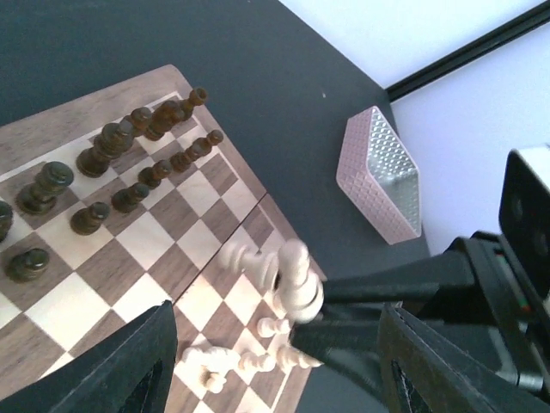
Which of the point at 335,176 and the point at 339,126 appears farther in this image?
the point at 339,126

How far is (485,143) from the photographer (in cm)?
71.0

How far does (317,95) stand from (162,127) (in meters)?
0.350

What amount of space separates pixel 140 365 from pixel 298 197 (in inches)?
13.74

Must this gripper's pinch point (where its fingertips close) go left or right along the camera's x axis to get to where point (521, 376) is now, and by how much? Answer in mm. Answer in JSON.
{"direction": "right", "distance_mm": 83}

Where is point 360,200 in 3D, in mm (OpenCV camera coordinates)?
(126, -11, 506)

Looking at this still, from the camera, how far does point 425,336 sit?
7.1 centimetres

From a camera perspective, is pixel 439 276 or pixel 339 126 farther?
pixel 339 126

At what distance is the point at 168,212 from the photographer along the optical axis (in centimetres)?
24.5

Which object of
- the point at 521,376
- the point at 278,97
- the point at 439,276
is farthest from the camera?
the point at 278,97

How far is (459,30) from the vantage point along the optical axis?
70.0 centimetres

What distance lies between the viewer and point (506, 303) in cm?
13.5

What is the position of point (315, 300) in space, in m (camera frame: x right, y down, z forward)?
(0.016, 0.037, 0.135)

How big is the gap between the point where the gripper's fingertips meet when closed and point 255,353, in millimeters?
188

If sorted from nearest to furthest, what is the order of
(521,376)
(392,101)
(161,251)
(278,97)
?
(521,376), (161,251), (278,97), (392,101)

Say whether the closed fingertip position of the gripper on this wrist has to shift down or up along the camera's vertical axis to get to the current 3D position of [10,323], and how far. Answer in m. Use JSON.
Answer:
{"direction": "down", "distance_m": 0.023}

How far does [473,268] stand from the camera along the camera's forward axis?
14.9 centimetres

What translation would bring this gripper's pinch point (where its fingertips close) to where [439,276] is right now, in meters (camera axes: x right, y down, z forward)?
(0.071, -0.003, 0.052)

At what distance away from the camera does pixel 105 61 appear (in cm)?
27.1

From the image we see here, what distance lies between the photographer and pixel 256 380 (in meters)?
0.258

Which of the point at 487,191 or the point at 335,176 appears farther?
the point at 487,191

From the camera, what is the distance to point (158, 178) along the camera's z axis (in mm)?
231

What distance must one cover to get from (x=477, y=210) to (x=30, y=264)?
764 millimetres

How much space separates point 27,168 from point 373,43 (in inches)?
27.53

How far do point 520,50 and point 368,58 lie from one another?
1.010 feet

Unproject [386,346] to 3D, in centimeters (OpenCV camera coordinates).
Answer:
(2.9, 3.6, 8.8)

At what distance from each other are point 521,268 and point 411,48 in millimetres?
717
